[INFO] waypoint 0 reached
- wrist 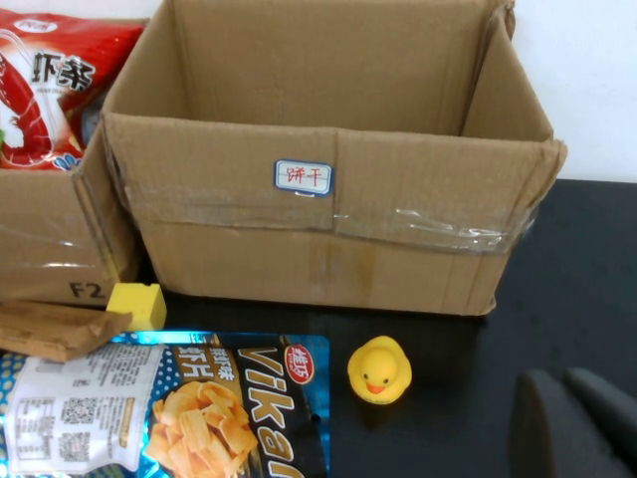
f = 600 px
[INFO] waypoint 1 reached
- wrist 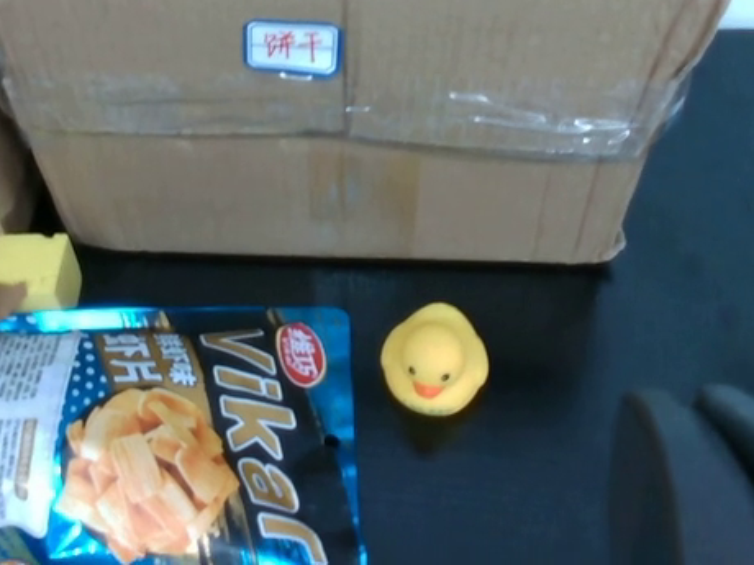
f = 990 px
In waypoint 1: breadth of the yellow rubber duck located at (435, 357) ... 47 mm.
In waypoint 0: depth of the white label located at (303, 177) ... 392 mm.
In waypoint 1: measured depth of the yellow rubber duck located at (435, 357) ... 426 mm.
